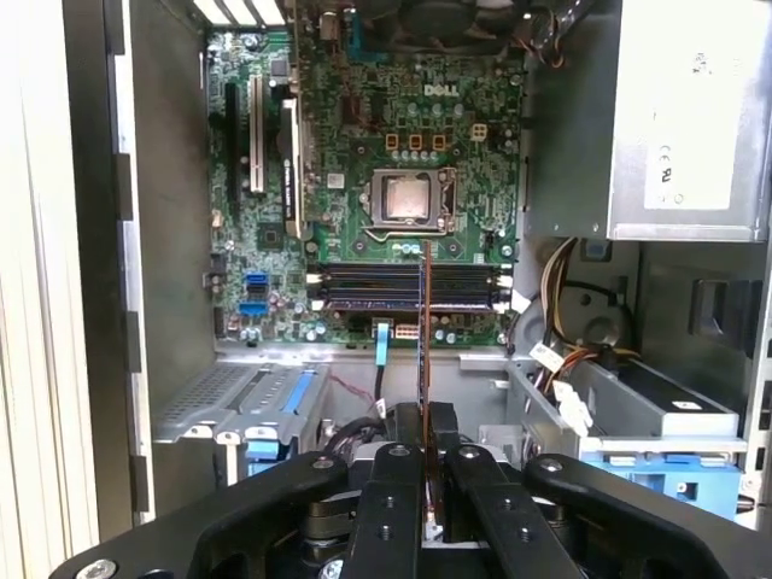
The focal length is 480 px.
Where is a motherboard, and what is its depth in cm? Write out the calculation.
Location: (355, 156)
Edges: (211, 179), (518, 179)
Span in pixels = 518 - 211 = 307 px
Physical span ~ 24.3 cm
Distance from the camera = focal length * physical span / span in pixels = 480 * 24.3 / 307 = 38.0 cm
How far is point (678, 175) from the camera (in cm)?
23.6
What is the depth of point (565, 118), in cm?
30.3
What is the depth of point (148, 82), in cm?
28.7
